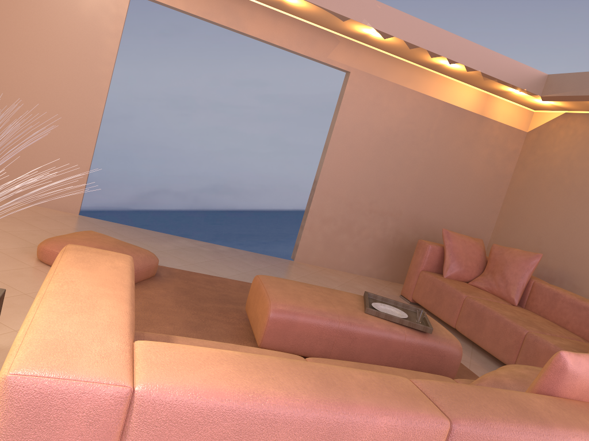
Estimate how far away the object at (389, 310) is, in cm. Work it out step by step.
Edge pixels: (371, 303), (408, 316)
Actual span ≈ 24.7 cm
Span in pixels = √((408 − 371)² + (316 − 303)²) = 39 px
Focal length ≈ 510 px
Distance = focal length × actual span ÷ span in pixels = 510 × 24.7 ÷ 39 = 323.0 cm
